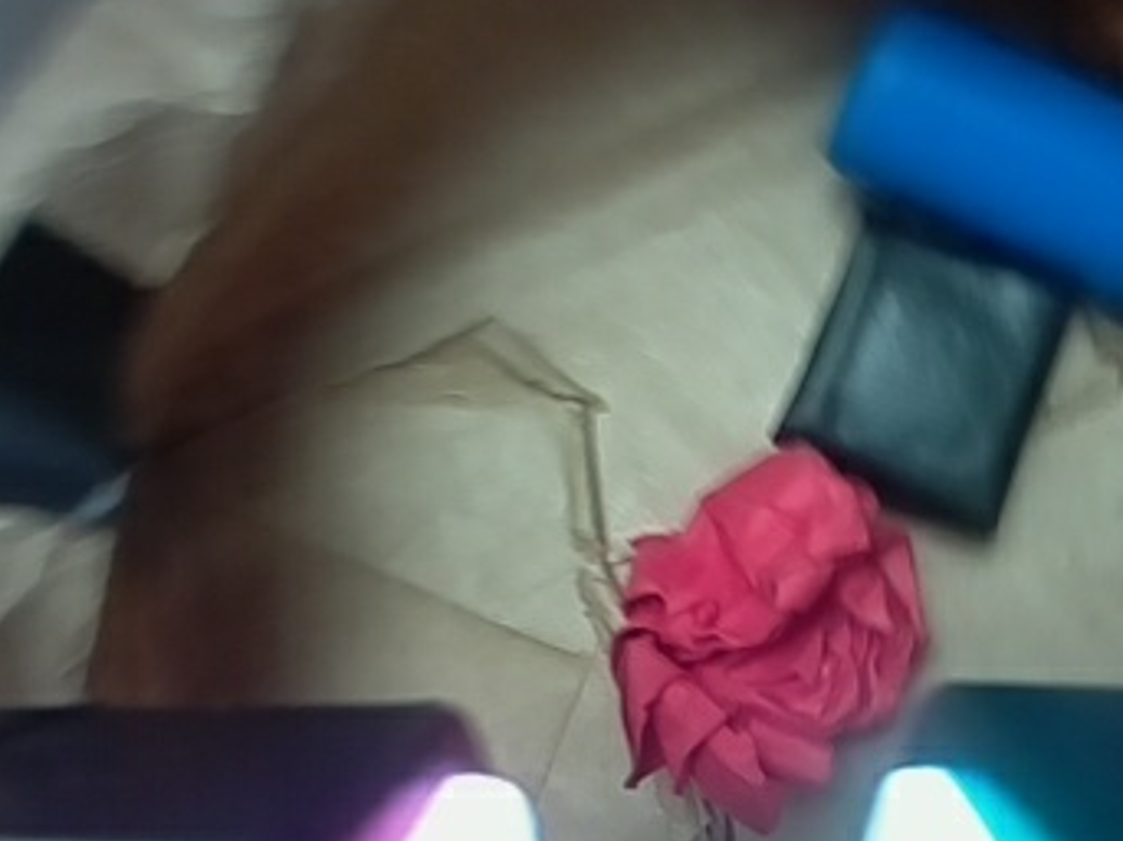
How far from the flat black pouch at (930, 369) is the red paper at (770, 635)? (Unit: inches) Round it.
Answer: 2
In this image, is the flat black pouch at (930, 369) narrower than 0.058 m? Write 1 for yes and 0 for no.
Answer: 1
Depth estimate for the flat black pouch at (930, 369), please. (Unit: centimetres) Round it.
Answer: 19
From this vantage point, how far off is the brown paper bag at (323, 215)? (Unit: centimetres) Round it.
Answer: 21
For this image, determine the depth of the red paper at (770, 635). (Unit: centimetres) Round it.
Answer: 18
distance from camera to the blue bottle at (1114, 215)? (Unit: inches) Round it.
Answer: 7
